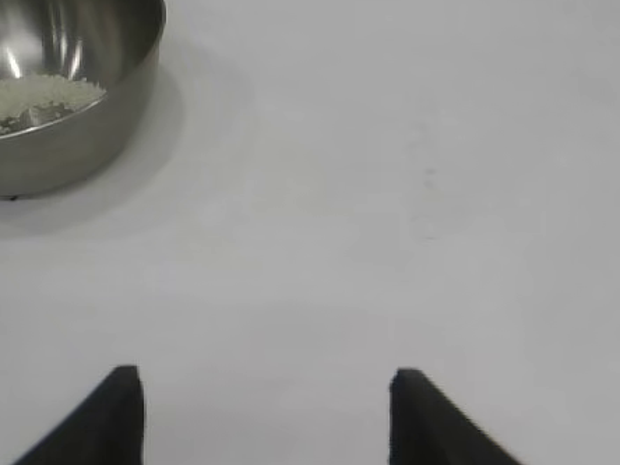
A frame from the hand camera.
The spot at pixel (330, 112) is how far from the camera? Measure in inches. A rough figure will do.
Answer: 20
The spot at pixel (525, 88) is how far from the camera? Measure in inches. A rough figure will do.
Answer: 21
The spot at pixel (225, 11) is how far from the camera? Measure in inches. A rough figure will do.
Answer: 24
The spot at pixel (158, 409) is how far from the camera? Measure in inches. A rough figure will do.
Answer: 14
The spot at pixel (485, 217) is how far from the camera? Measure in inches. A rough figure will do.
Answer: 18
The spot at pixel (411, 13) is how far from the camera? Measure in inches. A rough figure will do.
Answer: 24
